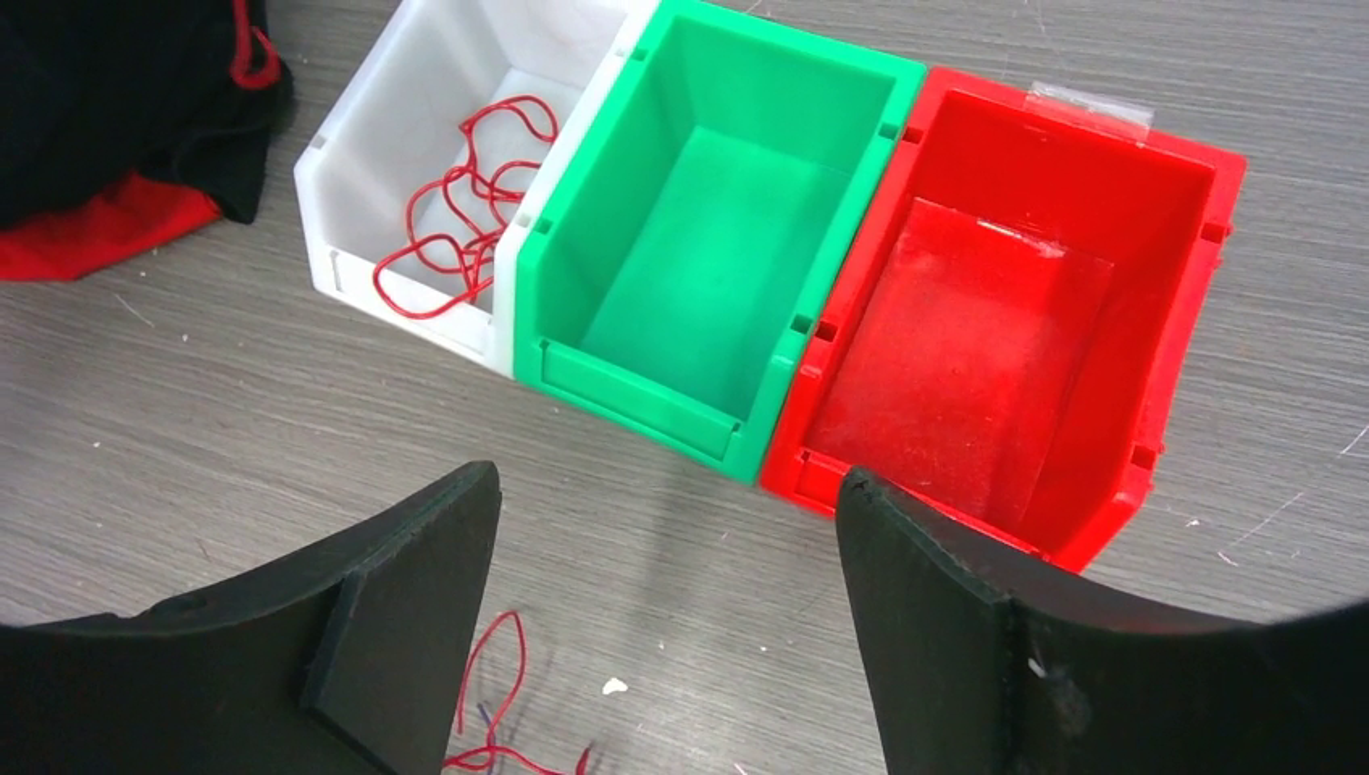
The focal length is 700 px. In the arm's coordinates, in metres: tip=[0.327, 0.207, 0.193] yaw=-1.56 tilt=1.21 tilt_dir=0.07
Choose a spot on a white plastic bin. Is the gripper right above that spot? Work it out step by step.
White plastic bin: pixel (468, 52)
Going straight down, the gripper lands at: (727, 561)
Offset right in the image: about -0.127 m
Offset up in the image: about 0.261 m
Image right, in the arm's axes = (cos(yaw), sin(yaw)) = (cos(-1.56), sin(-1.56)) = (0.011, -1.000)
Image up, in the arm's axes = (-sin(yaw), cos(yaw)) = (1.000, 0.011)
Move = offset right * image right + offset up * image up = -0.127 * (0.011, -1.000) + 0.261 * (1.000, 0.011) = (0.260, 0.130) m
Target = tip + move = (0.327, 0.207) + (0.260, 0.130) = (0.587, 0.337) m
Length of the move = sqrt(0.260^2 + 0.130^2) = 0.291 m
Lined up (within 0.02 m)? 0.291 >= 0.02, so no
